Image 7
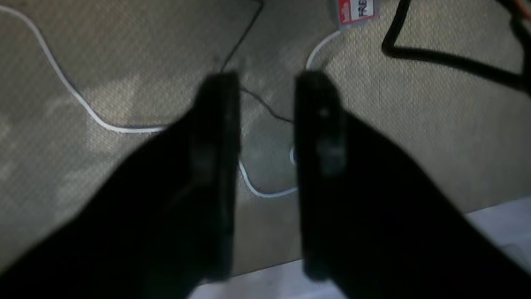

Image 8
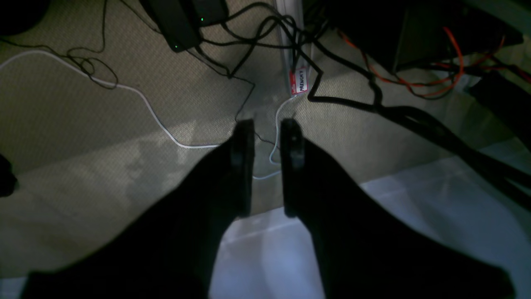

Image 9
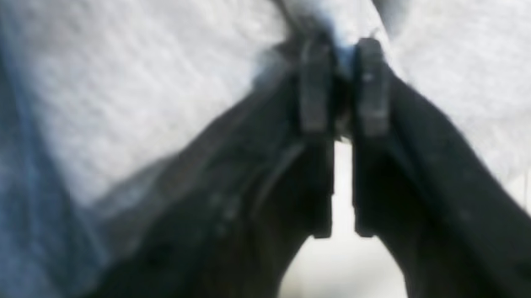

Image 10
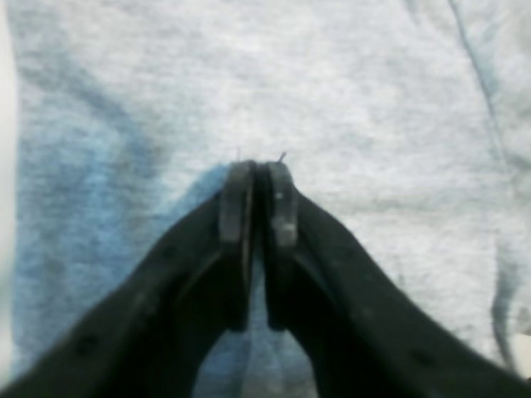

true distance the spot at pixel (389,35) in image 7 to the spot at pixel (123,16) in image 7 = 274 mm.
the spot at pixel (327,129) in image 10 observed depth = 125 mm.
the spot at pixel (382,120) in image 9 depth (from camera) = 83 mm.
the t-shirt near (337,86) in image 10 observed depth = 125 mm.
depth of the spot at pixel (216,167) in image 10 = 117 mm.
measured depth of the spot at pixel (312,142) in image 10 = 124 mm.
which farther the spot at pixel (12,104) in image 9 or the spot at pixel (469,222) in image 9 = The spot at pixel (12,104) in image 9.
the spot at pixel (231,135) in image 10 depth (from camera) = 118 mm.
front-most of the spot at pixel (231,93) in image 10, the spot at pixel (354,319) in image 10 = The spot at pixel (354,319) in image 10.
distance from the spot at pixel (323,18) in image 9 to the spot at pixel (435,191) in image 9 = 62 mm.
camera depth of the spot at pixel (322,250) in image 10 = 81 mm.
